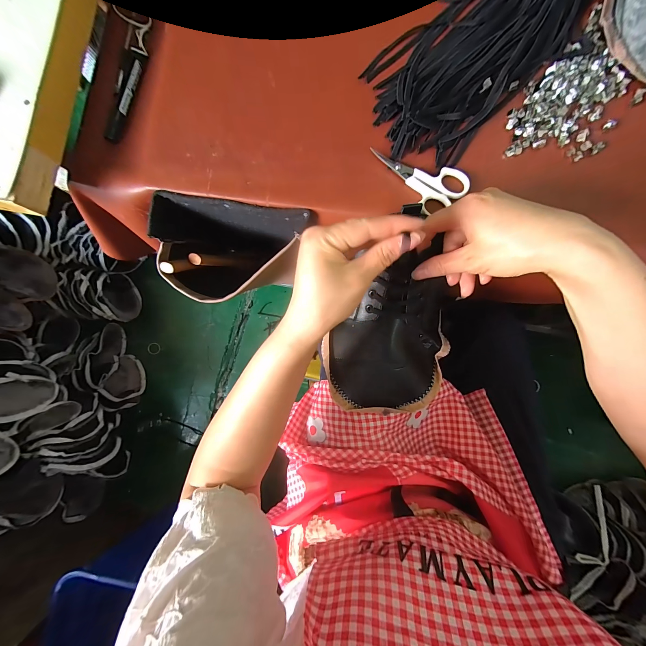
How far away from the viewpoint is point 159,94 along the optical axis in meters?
0.37

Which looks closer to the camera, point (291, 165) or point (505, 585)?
point (505, 585)

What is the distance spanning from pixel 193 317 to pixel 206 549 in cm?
100.7

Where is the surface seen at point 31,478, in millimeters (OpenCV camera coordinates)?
(-857, 458, 798)

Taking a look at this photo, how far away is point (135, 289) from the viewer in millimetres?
1101

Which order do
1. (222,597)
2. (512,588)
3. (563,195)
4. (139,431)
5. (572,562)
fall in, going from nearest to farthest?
(222,597), (512,588), (563,195), (572,562), (139,431)

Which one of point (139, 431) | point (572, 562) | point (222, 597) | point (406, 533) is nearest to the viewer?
point (222, 597)

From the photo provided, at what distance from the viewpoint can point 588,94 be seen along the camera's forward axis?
0.976 ft

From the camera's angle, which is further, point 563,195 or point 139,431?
point 139,431

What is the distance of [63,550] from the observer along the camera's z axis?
0.85m

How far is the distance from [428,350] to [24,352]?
3.867ft

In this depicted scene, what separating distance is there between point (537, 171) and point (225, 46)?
0.42m

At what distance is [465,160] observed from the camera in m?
0.31

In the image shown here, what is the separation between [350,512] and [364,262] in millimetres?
325

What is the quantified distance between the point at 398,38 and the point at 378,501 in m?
0.57

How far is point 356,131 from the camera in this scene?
1.065 feet

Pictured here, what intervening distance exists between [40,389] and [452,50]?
1188 millimetres

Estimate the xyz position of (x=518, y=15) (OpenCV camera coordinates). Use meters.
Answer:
(0.217, -0.342, 0.301)

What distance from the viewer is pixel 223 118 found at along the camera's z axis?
343 millimetres

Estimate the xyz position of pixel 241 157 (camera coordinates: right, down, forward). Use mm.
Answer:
(-100, -204, 333)

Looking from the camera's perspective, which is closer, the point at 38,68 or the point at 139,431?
the point at 38,68

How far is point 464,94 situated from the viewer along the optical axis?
30.3 centimetres

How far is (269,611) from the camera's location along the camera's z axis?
0.20 m
